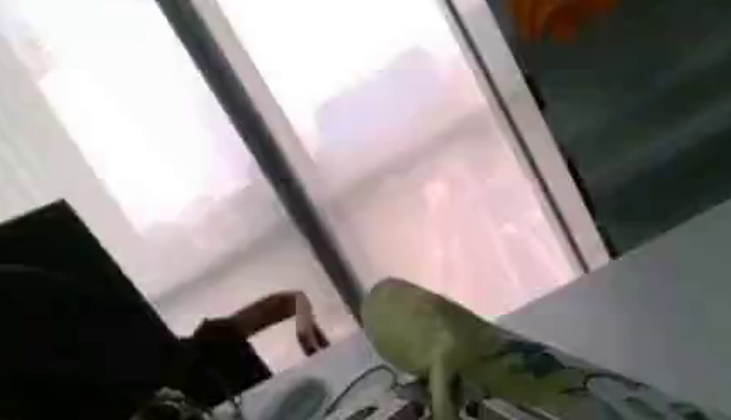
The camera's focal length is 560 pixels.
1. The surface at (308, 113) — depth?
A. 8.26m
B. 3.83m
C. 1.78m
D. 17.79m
C
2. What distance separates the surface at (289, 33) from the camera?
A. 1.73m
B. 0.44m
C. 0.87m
A
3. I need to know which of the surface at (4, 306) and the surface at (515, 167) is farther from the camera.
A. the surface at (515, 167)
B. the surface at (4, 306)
A
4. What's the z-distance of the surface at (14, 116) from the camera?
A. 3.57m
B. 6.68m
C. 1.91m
C
